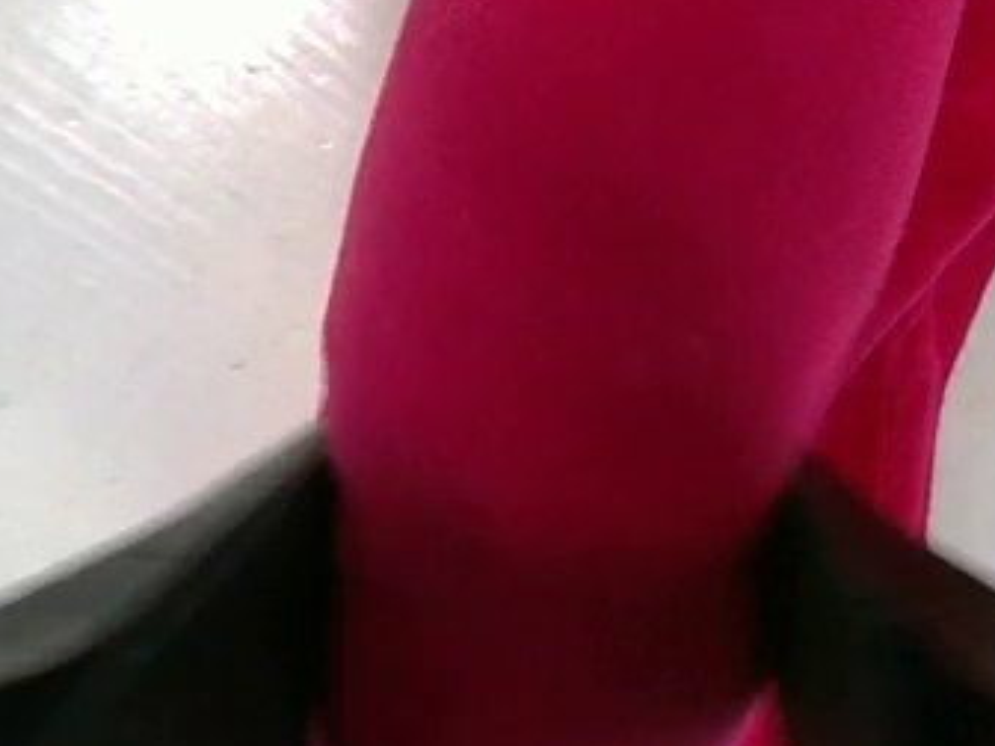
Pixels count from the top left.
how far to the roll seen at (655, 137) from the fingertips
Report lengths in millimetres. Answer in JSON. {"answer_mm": 55}
